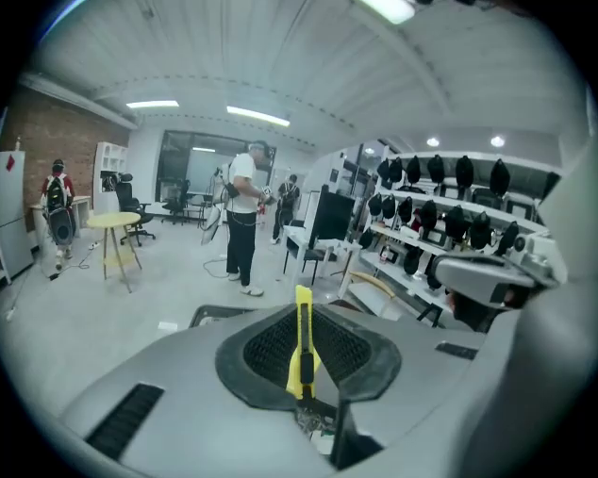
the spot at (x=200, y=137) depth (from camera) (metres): 3.16
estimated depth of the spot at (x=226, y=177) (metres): 1.22
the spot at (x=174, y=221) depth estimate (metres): 3.13
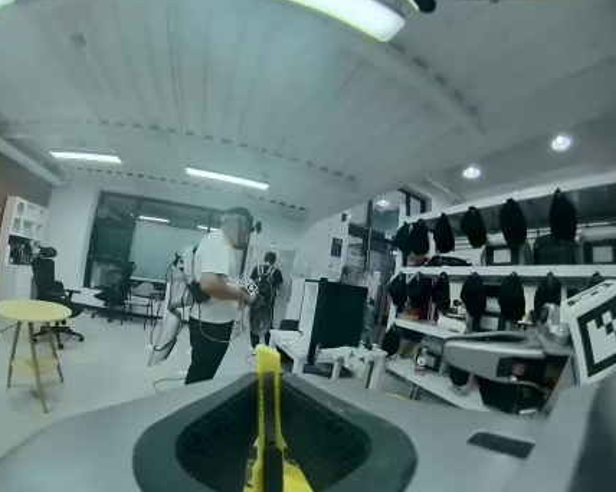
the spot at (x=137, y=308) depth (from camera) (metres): 3.29
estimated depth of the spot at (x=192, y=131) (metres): 2.39
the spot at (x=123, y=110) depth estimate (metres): 1.80
